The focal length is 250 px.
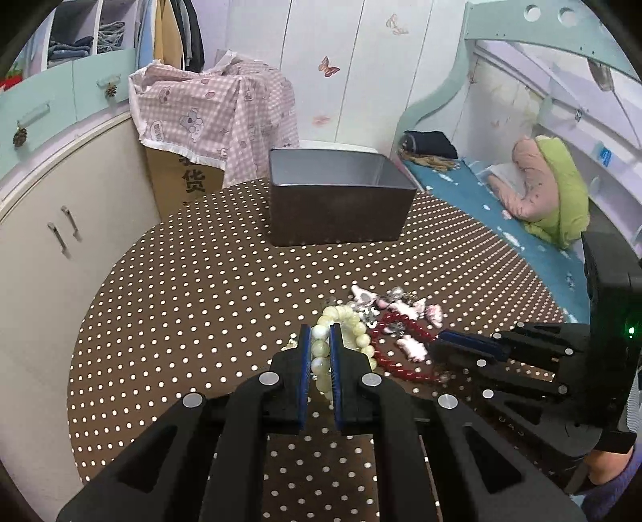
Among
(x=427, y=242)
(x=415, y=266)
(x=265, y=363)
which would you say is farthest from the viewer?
(x=427, y=242)

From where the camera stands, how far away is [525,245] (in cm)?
90.0

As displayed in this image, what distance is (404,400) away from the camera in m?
0.068

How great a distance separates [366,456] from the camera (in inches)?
4.86

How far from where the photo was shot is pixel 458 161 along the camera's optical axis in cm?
151.6

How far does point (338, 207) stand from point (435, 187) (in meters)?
1.103

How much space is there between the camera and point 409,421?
0.059 meters

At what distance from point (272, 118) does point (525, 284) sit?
3.541ft

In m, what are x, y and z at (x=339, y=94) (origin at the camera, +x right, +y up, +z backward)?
(0.108, 1.060, -1.234)

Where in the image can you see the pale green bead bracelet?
(321,365)

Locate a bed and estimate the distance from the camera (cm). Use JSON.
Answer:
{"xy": [481, 193], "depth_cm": 119.5}

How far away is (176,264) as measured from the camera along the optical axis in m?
0.213

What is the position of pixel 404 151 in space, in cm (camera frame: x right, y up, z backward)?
(49.4, 70.8, -131.6)

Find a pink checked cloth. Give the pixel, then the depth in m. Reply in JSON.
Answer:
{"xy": [212, 108], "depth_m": 0.617}

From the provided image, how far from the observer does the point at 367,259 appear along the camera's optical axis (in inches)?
9.79

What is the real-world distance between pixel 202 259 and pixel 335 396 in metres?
0.196

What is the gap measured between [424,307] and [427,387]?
7.1 centimetres

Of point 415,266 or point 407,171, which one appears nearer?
point 415,266

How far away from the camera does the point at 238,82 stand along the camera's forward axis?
59.1 cm

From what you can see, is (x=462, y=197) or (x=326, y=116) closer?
(x=462, y=197)
